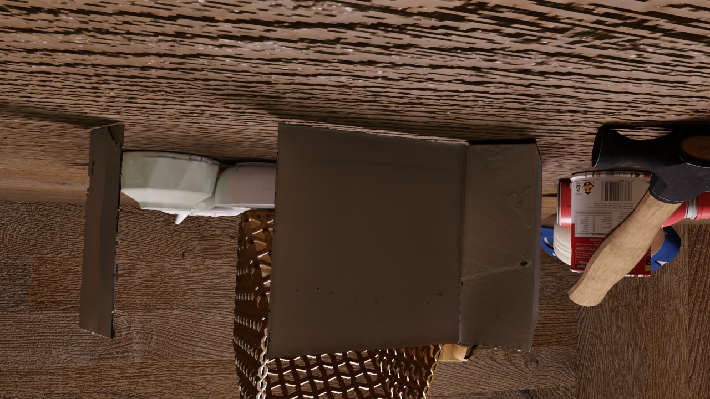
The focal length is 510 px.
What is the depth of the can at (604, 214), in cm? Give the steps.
Edge pixels: (627, 171), (627, 275)
Physical size: about 12.4 cm
Size in pixels = 275 - 171 = 104 px
Depth = focal length * physical size / size in pixels = 510 * 12.4 / 104 = 60.8 cm
